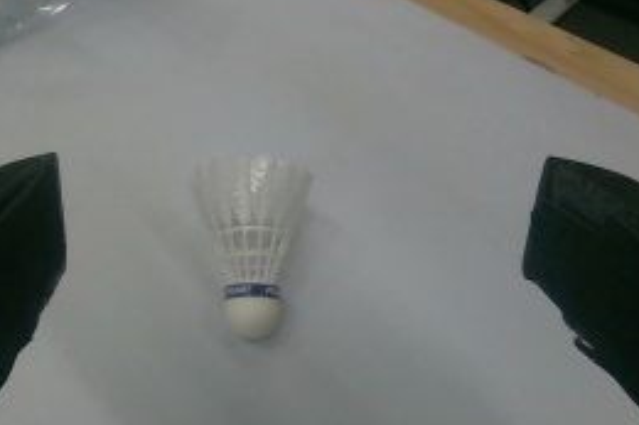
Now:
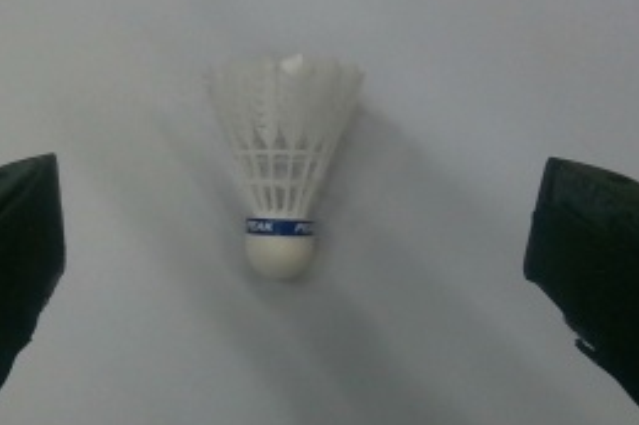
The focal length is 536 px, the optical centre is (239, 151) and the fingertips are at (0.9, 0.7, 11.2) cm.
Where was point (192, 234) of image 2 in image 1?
[178, 309]
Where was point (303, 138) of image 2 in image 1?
[269, 217]
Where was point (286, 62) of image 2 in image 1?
[255, 159]
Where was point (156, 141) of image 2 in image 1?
[147, 236]
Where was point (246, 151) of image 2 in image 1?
[225, 230]
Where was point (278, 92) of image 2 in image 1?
[250, 181]
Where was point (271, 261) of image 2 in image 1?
[246, 320]
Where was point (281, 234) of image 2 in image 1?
[254, 295]
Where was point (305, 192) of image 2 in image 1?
[273, 262]
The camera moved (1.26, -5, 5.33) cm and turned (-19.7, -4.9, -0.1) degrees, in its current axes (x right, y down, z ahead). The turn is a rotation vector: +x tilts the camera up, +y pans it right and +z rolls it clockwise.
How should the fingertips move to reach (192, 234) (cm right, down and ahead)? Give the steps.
Match in image 1: (178, 309)
Lens distortion: small
Without the rotation = (178, 309) rotated by (19.7, 4.9, 0.1) degrees = (226, 120)
Parallax in y = 120 − 234 = -114 px
Pixels from centre = 120 − 151 = -31 px
Depth = (focal length × move down − pixels from centre × move ahead) / parallax = (536 × (-5) − (-31) × 5.33) / (-114) = (-2680 − (-165.23)) / (-114) = -2514.77 / (-114) = 22.1 cm
Right of the camera = (x − centre x) × depth / focal length = (192 − 239) × 22.1 / 536 = -1.9 cm
Down from the camera = (y − centre y) × depth / focal length = (234 − 151) × 22.1 / 536 = 3.4 cm
Offset = (right, down, depth) − fingertips = (-1.9, 3.4, 22.1) − (0.9, 0.7, 11.2) = (-2.8, 2.7, 10.9) cm
Between the fingers? no
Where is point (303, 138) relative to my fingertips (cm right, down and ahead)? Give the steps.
Match in image 1: (269, 217)
Lens distortion: small
Without the rotation = (269, 217) rotated by (19.7, 4.9, 0.1) degrees = (317, 30)
Parallax in y = 30 − 138 = -108 px
Pixels from centre = 30 − 151 = -121 px
Depth = (focal length × move down − pixels from centre × move ahead) / parallax = (536 × (-5) − (-121) × 5.33) / (-108) = (-2680 − (-644.93)) / (-108) = -2035.07 / (-108) = 18.8 cm
Right of the camera = (x − centre x) × depth / focal length = (303 − 239) × 18.8 / 536 = 2.2 cm
Down from the camera = (y − centre y) × depth / focal length = (138 − 151) × 18.8 / 536 = -0.5 cm
Offset = (right, down, depth) − fingertips = (2.2, -0.5, 18.8) − (0.9, 0.7, 11.2) = (1.3, -1.2, 7.6) cm
Between the fingers? no
